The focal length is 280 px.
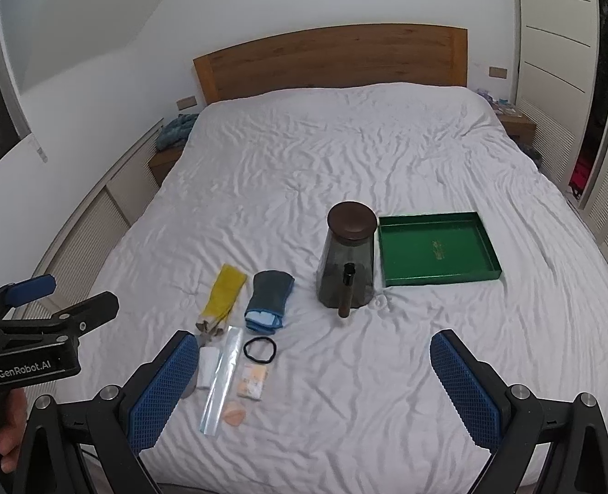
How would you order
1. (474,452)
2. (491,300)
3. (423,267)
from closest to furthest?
1. (474,452)
2. (491,300)
3. (423,267)

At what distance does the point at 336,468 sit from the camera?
369 millimetres

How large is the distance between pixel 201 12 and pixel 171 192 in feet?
4.219

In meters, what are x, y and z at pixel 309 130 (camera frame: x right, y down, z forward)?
(0.021, -0.537, 1.250)

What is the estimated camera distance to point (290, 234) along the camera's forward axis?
2.555 ft

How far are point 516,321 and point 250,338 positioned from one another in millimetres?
570

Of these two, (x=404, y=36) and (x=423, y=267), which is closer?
(x=423, y=267)

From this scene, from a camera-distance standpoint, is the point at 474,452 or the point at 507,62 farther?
the point at 507,62

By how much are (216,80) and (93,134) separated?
2.975ft

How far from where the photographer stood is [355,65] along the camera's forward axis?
60.14 inches

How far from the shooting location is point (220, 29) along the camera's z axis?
137.6cm

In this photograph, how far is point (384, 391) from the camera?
1.478 feet

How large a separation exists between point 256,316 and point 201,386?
193 mm

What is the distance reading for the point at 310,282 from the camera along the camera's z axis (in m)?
0.657

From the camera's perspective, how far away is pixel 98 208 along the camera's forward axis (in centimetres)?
131.3

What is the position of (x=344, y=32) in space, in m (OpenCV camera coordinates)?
(0.234, -1.305, 1.380)

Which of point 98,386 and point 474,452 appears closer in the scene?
point 474,452

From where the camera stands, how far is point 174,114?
1.812 metres

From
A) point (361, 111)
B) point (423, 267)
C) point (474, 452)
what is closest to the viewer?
point (474, 452)

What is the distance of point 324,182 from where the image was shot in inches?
36.29

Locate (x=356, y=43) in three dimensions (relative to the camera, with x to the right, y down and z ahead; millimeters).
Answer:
(310, -1253, 1421)

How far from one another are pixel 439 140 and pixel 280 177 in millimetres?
672

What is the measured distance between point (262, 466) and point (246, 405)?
124mm
